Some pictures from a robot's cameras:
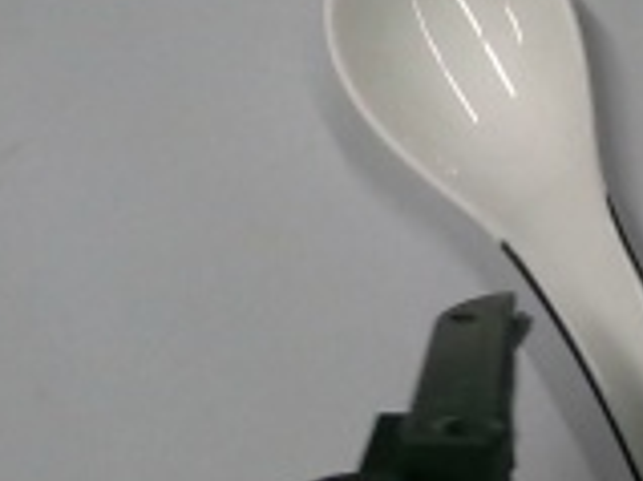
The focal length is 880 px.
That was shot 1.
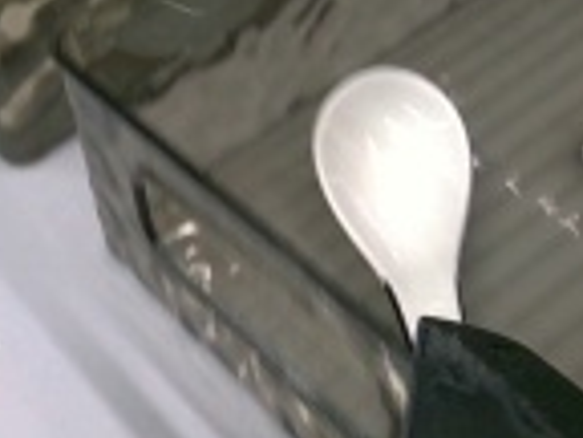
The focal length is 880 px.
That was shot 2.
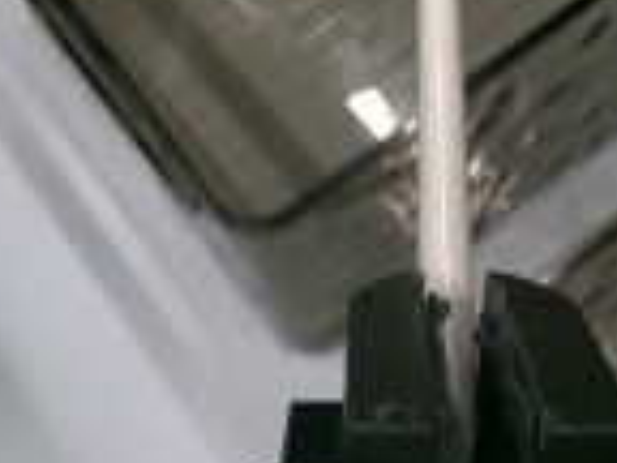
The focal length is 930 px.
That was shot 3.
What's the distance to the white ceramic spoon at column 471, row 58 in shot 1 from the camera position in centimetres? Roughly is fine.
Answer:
Somewhere near 16 cm.
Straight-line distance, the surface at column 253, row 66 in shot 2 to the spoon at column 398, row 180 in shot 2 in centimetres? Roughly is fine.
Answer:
About 6 cm, straight-line.
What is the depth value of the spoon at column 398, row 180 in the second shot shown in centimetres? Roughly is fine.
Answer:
The spoon at column 398, row 180 in the second shot shown sits about 26 cm away.
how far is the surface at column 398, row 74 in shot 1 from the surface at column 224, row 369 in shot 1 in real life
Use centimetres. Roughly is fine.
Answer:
Around 6 cm, point to point.
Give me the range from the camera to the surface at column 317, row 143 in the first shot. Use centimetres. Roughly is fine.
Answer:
Its depth is about 18 cm.
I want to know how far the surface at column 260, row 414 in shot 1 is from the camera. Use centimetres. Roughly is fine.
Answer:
Close to 15 cm.
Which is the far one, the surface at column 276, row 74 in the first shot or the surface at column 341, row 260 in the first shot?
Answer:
The surface at column 276, row 74 in the first shot is further away.
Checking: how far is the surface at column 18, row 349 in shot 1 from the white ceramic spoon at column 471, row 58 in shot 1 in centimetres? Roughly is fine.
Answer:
They're about 10 cm apart.
